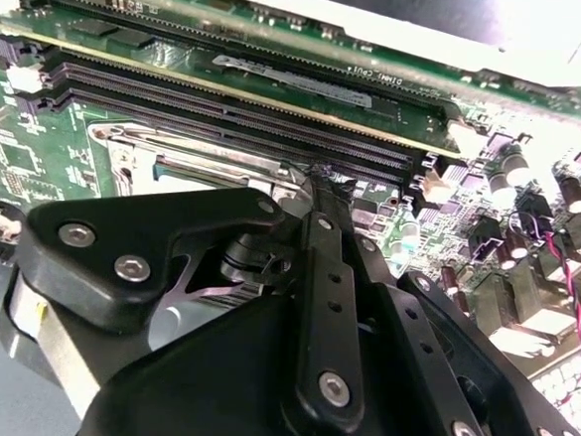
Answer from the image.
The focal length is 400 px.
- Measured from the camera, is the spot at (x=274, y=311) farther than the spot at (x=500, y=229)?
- No
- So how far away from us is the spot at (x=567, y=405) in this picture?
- 15.2 centimeters
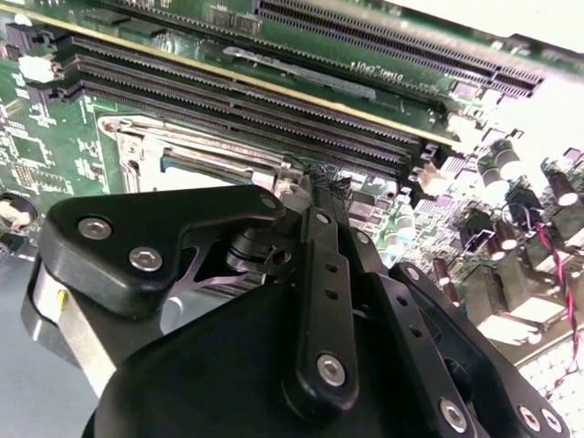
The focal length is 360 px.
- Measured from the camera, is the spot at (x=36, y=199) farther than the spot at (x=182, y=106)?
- Yes
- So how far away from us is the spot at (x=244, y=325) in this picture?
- 7.3 centimeters
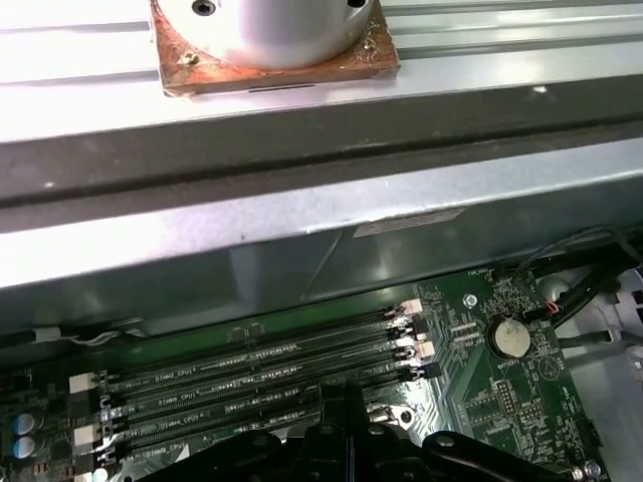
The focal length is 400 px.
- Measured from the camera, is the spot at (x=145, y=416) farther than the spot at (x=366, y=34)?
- No
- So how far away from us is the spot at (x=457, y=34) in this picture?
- 30.1 centimeters
